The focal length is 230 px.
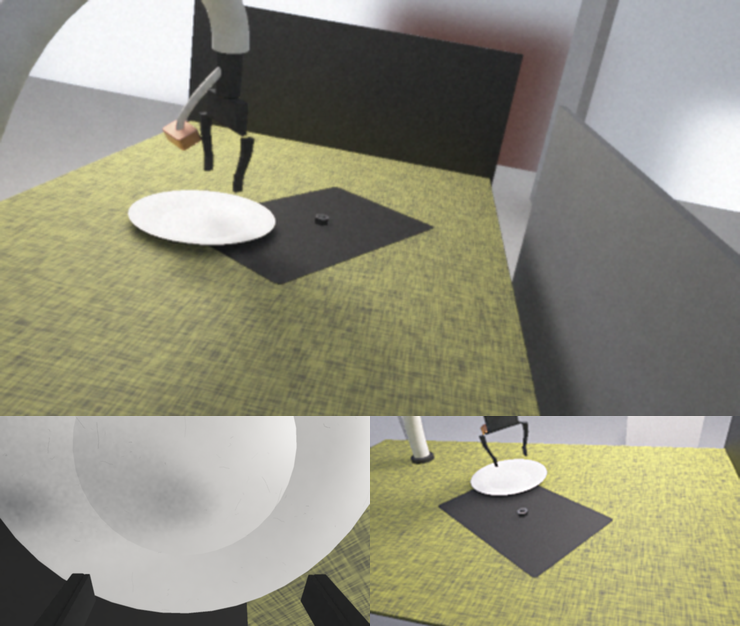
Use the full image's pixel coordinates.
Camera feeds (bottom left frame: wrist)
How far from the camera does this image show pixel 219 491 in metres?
0.17

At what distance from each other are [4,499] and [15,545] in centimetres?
5.4

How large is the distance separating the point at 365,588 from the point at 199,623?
0.17 m

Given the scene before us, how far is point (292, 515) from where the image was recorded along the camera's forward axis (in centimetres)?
17.4

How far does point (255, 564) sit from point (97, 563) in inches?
4.99

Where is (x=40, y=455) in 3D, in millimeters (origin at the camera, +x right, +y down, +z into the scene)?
(-89, -40, 144)

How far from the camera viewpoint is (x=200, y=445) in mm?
150

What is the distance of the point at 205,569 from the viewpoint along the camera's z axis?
0.20 meters

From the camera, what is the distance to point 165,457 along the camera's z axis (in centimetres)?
15.3

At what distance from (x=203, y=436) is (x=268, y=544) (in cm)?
9.7

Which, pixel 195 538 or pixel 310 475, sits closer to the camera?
pixel 310 475

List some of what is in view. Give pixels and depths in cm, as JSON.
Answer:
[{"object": "plate", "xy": [183, 501], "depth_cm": 16.9}]

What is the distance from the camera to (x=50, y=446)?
144 mm

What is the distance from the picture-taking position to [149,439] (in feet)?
0.48

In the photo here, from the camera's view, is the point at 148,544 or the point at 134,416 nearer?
the point at 134,416

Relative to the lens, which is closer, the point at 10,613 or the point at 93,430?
the point at 93,430

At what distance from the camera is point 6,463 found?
141mm

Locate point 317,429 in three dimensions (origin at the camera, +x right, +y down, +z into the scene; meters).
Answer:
(0.081, -0.056, 0.145)
